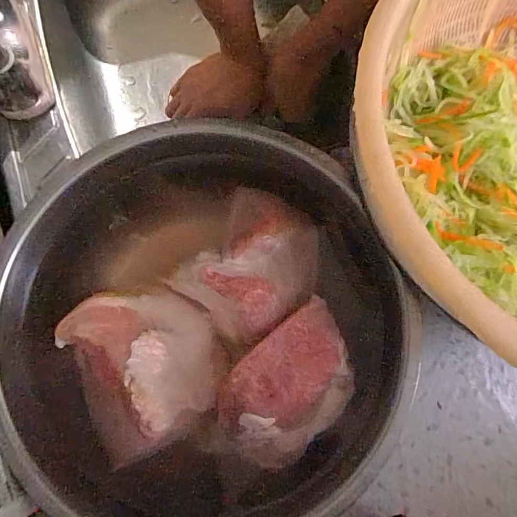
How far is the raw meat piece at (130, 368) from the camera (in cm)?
29.3
